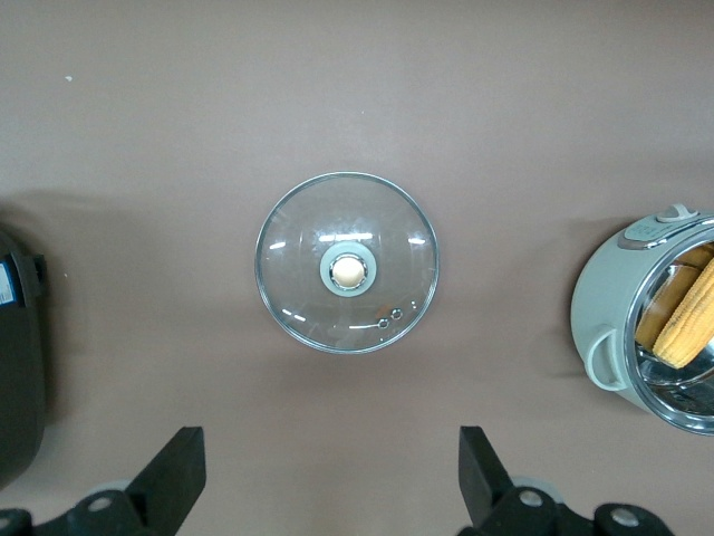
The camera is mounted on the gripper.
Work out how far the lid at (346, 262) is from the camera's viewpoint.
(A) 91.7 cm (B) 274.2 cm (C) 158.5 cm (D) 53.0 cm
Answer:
D
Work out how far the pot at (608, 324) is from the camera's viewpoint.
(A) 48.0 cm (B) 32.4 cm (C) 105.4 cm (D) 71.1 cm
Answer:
A
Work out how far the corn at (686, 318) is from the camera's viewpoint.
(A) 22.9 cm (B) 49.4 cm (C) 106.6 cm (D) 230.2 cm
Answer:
B
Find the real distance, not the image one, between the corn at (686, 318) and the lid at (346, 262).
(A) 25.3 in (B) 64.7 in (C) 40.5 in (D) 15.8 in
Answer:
D
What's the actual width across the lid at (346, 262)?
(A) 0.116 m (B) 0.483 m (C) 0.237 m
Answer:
C
